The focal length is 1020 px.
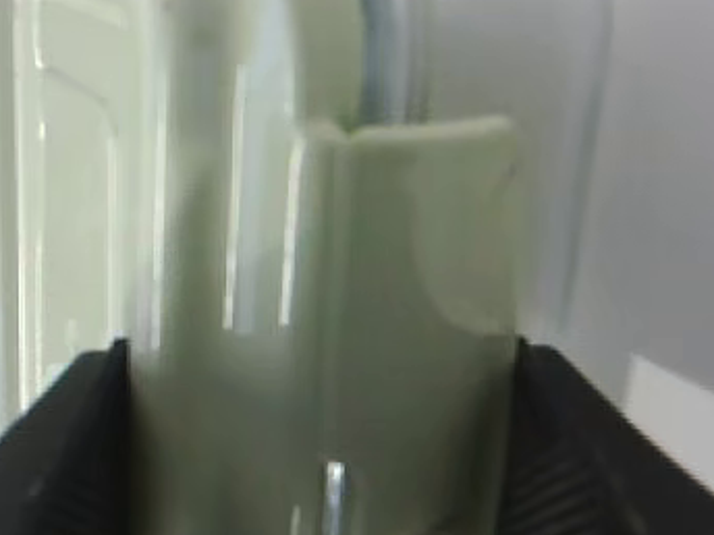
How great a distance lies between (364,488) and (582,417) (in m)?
0.021

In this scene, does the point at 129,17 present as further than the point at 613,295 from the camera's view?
No

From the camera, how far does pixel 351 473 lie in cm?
9.5

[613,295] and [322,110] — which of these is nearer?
[322,110]

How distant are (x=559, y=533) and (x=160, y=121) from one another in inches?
2.04

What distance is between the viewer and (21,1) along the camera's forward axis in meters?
0.124

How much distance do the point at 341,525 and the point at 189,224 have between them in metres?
0.031

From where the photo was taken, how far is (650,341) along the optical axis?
0.430 feet

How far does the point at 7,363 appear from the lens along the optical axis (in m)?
0.149

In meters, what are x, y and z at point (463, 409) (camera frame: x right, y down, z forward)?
(0.010, 0.014, 0.101)

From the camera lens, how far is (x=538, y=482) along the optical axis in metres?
0.100

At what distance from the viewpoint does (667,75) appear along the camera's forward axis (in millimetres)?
122

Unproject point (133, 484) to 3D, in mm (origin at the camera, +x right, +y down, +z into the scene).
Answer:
(-23, 23, 109)

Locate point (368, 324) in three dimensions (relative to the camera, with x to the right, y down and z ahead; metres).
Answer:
(0.001, 0.005, 0.090)

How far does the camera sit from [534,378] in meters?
0.106

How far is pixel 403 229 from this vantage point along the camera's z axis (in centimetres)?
8.8

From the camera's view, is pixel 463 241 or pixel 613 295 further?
pixel 613 295

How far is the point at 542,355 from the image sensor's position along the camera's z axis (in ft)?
0.364

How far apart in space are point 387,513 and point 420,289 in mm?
23

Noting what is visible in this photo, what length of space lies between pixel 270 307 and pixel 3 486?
0.027 m
